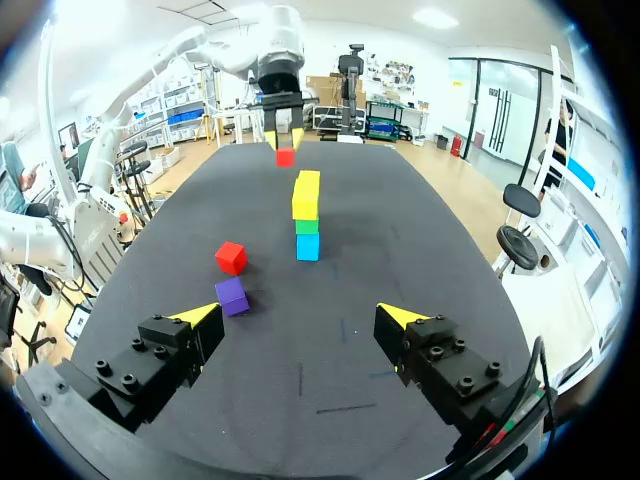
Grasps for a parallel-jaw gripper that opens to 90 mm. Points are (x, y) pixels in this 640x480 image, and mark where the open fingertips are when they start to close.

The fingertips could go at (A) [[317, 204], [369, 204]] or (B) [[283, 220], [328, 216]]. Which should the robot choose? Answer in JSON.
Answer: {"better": "B", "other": "finger_hits_object"}

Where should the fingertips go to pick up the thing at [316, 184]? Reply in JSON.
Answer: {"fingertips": [[288, 205], [325, 206]]}

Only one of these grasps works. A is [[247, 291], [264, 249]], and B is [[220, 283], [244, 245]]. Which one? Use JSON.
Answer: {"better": "B", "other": "misses"}

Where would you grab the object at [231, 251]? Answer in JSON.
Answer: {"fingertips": [[212, 257], [256, 269]]}

